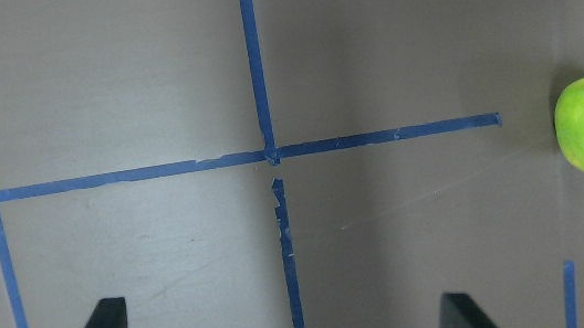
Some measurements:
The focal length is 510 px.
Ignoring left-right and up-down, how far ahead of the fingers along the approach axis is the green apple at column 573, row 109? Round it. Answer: The green apple at column 573, row 109: 23 cm.
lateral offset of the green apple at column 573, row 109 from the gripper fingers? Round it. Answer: I'd say 24 cm right.
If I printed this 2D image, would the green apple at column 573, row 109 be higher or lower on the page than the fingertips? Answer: The green apple at column 573, row 109 is higher in the 2D image.
